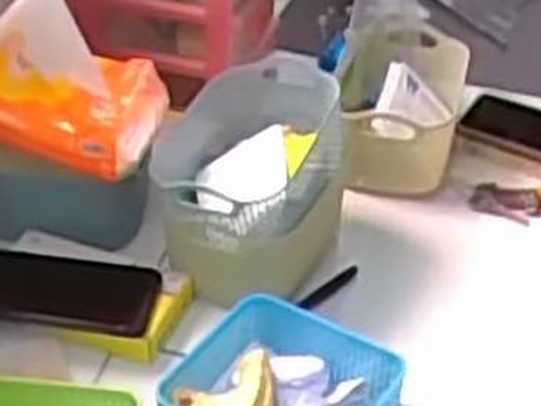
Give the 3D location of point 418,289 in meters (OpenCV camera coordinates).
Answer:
(0.122, 0.072, 0.946)

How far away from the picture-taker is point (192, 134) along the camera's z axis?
3.204 feet

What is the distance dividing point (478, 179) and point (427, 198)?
0.186 feet

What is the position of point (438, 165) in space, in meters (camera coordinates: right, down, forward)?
(0.145, -0.033, 0.992)

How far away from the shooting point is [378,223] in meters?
0.955

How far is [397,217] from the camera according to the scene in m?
0.974

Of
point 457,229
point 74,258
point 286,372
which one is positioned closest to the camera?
point 286,372

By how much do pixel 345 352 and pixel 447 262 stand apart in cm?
19.3

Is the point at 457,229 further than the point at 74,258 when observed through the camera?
Yes

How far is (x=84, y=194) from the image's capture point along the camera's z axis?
0.928 meters

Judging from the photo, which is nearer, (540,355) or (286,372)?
(286,372)

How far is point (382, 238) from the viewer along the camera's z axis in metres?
0.947

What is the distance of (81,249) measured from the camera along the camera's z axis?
2.878 feet

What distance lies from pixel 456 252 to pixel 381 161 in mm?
99

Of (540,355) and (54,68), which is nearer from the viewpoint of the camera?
(54,68)

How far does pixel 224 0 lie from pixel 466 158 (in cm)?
26.0

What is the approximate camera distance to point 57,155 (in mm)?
823

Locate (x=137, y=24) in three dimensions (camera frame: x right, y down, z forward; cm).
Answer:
(-12.7, -16.9, 105.7)

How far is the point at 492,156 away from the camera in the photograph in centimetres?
103.0

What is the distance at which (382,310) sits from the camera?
0.929 meters

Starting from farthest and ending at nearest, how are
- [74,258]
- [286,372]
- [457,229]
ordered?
[457,229], [74,258], [286,372]

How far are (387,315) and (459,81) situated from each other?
0.291 metres

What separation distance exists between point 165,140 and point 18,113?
0.185 metres
